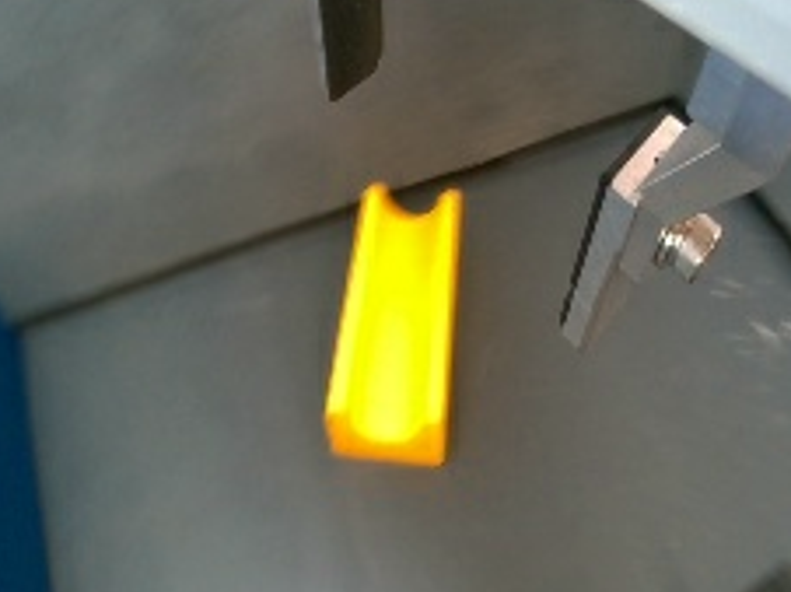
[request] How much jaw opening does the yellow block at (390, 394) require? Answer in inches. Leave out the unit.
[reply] 1.9
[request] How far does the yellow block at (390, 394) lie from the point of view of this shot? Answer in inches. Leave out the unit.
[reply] 9.3
